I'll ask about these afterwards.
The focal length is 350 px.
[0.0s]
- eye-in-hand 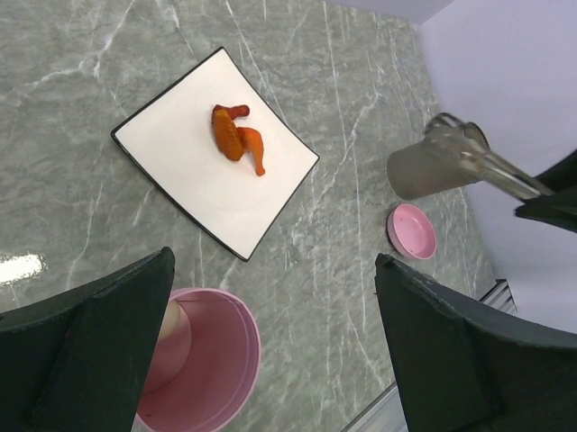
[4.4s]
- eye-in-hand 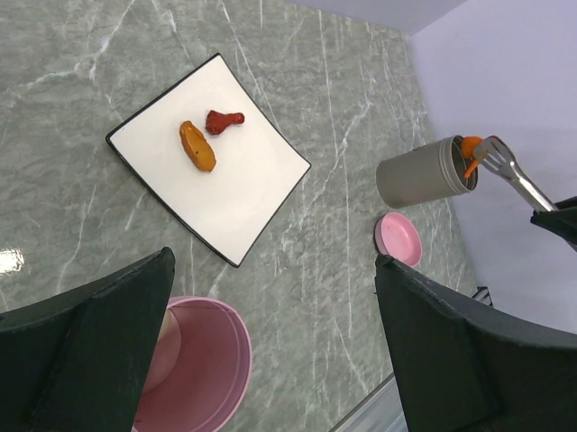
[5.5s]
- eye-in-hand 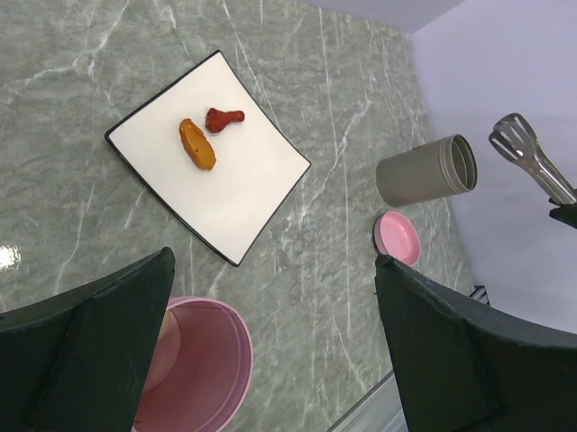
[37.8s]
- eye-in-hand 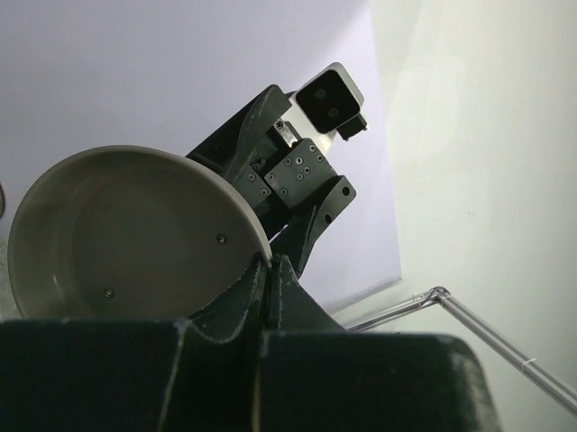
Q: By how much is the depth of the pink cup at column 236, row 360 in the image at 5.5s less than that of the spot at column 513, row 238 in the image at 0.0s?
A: 576 millimeters
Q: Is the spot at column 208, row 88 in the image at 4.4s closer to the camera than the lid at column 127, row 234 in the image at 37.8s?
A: no
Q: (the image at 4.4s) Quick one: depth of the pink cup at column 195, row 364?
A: 361 millimeters
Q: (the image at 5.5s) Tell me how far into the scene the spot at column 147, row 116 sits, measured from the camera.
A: 412 millimeters
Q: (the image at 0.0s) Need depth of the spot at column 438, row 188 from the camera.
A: 653 millimeters
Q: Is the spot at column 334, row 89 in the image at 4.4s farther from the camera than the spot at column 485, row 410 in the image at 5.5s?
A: yes
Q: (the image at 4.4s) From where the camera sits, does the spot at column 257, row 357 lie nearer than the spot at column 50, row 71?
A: no
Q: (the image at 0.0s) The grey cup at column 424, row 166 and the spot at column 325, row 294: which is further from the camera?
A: the grey cup at column 424, row 166
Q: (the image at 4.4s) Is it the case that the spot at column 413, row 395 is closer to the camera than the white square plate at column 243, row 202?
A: yes
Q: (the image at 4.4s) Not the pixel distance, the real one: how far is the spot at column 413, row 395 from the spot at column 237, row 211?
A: 391 millimeters
